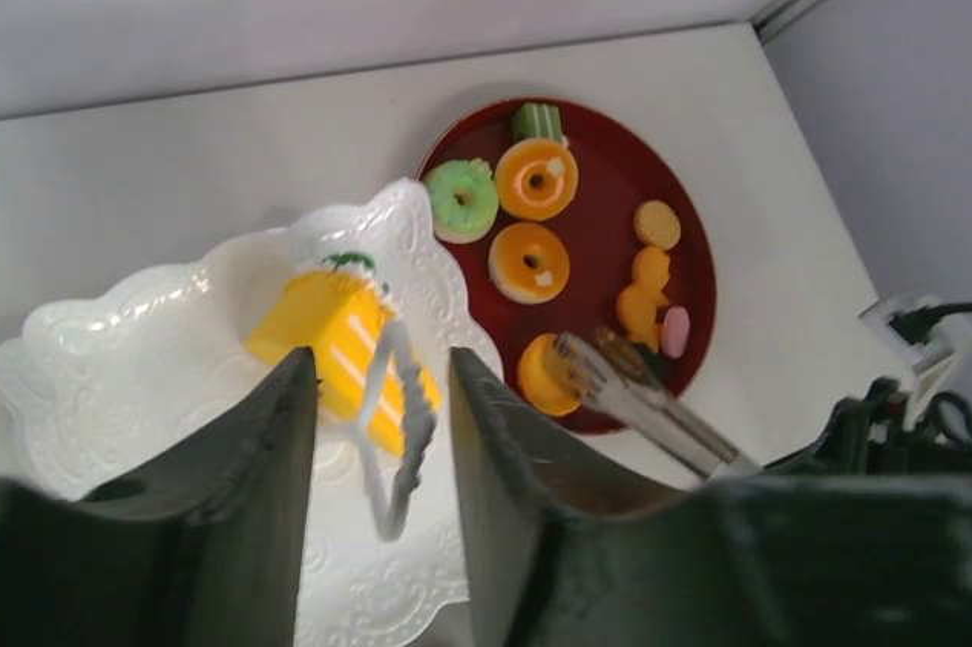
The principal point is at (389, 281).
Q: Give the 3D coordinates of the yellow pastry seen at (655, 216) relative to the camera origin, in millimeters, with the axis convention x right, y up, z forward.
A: (248, 60, 614)
